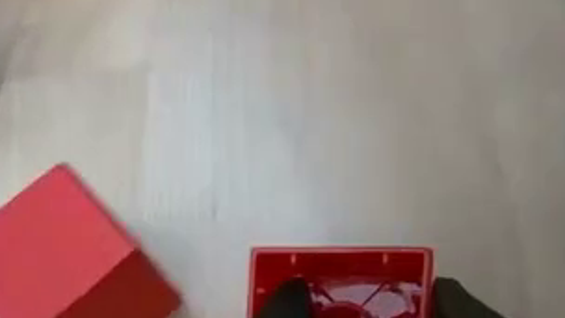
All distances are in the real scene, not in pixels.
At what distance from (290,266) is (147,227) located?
5.8 centimetres

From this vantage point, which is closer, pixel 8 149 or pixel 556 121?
pixel 556 121

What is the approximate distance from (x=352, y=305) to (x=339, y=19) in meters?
0.104

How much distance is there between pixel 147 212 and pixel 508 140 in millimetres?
93

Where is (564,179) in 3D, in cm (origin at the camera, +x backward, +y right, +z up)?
(-14.2, 6.7, -0.5)

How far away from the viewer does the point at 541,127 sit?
15.1cm

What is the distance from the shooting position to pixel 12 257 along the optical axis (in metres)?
0.118

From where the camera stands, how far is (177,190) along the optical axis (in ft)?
0.513

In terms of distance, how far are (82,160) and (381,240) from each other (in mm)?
85

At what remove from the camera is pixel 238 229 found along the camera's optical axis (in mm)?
147

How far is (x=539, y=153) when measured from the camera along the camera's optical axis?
0.147m

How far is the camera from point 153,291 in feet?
0.417

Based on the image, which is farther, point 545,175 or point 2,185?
point 2,185

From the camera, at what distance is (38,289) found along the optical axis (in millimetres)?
113

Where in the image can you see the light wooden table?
(255, 88)

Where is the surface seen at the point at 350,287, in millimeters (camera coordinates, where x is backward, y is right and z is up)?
(-103, 12, -22)

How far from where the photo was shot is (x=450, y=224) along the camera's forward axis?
0.140 meters

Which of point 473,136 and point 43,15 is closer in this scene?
point 473,136
